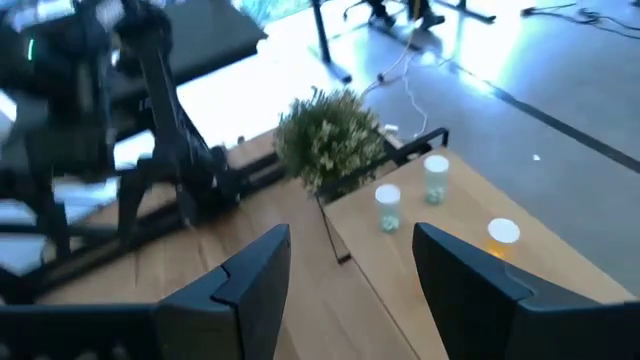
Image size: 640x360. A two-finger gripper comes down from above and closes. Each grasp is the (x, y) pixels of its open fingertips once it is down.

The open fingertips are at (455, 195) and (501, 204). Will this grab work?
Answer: No

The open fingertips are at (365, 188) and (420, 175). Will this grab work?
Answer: No

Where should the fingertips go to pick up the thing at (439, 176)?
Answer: [[414, 180], [456, 183]]

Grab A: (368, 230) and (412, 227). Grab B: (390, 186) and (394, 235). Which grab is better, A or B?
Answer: B

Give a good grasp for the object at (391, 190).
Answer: [[368, 211], [410, 208]]

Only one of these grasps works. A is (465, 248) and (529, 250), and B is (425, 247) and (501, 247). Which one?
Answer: A

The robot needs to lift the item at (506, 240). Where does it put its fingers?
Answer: [[472, 238], [523, 258]]

